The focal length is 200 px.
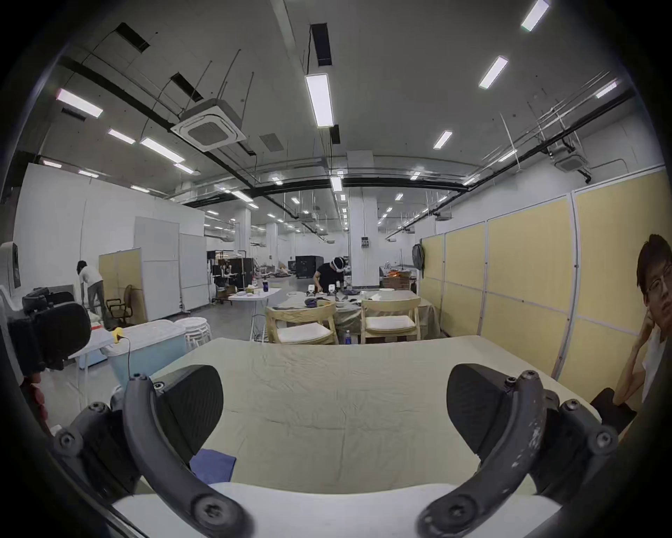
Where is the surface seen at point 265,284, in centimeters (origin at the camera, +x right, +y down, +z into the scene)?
(-83.2, 17.2, 222.9)

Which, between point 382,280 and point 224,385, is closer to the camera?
point 224,385

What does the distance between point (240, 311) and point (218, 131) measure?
3729 millimetres

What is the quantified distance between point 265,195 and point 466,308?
24.328ft

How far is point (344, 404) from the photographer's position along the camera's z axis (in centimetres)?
67.9

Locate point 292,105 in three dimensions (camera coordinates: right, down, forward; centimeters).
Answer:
(-118.0, -441.5, 408.6)

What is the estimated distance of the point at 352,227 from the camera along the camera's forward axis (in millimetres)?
7092

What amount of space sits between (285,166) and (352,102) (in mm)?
3769

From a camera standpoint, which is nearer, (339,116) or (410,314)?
(410,314)

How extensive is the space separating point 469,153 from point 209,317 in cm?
1012.1

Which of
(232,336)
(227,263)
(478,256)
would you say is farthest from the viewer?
(227,263)

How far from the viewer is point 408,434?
0.477 metres

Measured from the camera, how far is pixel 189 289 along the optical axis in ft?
12.310

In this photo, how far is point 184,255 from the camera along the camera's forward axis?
3.641 m

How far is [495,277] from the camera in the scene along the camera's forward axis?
1394mm

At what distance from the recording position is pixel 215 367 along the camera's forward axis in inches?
34.92

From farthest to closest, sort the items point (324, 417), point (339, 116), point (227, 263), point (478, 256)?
point (227, 263) > point (339, 116) > point (478, 256) > point (324, 417)

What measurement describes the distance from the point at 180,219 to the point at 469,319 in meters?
7.604

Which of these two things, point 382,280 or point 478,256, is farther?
point 382,280

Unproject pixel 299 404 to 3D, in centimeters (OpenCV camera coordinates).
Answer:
(-14.8, 54.2, 67.4)

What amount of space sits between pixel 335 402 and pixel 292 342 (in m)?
0.836

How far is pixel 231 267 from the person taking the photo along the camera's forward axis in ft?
20.812

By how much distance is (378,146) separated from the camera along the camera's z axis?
6.441 meters
